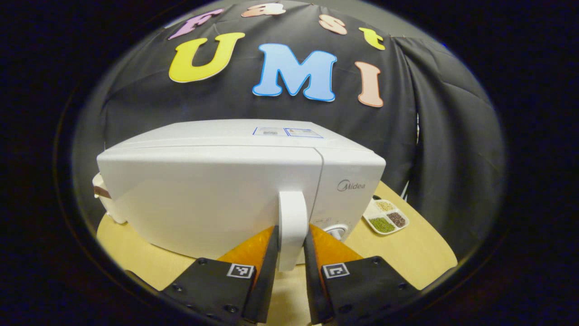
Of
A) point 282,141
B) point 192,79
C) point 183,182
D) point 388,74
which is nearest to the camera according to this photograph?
point 183,182

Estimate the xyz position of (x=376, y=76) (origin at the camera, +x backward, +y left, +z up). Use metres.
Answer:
(-0.577, -0.497, 0.590)

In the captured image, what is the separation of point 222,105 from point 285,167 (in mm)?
544

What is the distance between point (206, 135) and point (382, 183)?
0.759 m

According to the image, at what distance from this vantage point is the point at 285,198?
0.381 ft

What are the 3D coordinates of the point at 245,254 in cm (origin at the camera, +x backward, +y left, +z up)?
(-8.3, 3.3, -7.3)

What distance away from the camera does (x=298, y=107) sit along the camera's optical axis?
0.582 metres

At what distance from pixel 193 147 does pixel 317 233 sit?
0.144 meters

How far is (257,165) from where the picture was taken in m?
0.108

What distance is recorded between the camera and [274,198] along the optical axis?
0.403 feet

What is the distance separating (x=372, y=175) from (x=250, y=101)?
55.4cm

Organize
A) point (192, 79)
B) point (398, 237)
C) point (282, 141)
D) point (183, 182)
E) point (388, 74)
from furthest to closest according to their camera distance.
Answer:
point (388, 74), point (192, 79), point (398, 237), point (282, 141), point (183, 182)

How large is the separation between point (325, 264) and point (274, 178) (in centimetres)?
8.3

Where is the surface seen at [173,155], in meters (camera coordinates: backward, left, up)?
(-0.097, 0.103, 0.011)

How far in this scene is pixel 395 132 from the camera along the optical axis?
2.278 feet

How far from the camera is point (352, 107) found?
2.072ft

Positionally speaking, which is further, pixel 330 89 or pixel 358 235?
pixel 330 89

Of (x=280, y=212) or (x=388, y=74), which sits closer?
(x=280, y=212)

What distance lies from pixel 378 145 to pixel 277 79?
0.658m

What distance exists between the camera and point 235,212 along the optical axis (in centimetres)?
12.4

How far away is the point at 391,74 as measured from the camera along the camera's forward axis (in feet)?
1.878

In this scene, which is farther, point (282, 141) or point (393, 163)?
point (393, 163)

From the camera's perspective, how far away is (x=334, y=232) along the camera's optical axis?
0.483 ft
